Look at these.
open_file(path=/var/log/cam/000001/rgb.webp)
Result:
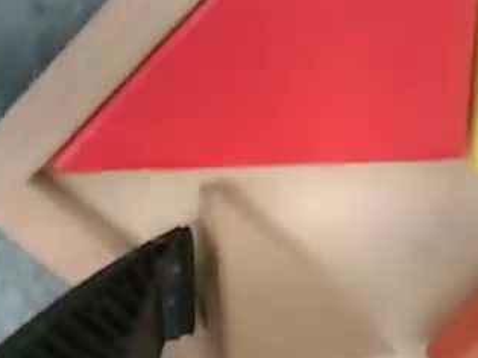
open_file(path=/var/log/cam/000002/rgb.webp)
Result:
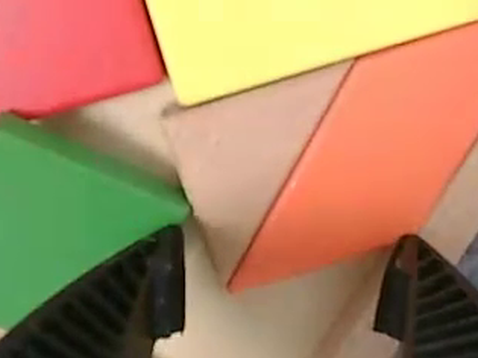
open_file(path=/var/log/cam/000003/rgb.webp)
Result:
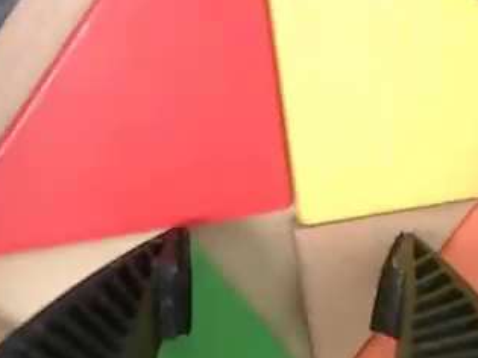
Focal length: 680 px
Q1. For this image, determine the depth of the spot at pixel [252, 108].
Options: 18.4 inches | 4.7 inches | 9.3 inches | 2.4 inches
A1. 4.7 inches

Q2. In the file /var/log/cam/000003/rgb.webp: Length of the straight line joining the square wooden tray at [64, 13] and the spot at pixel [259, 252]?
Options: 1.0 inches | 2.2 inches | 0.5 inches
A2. 2.2 inches

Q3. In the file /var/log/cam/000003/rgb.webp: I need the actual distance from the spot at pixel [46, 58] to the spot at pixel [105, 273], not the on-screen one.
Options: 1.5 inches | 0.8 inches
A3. 1.5 inches

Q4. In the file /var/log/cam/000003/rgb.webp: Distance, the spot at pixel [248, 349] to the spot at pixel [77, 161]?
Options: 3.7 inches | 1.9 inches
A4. 1.9 inches

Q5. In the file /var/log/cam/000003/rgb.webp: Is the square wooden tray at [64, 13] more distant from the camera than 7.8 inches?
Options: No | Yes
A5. No

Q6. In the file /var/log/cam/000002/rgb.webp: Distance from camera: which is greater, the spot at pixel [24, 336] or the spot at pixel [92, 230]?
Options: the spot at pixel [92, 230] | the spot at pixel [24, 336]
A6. the spot at pixel [92, 230]

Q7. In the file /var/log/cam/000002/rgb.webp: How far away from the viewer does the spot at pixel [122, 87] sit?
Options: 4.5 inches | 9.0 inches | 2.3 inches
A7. 4.5 inches

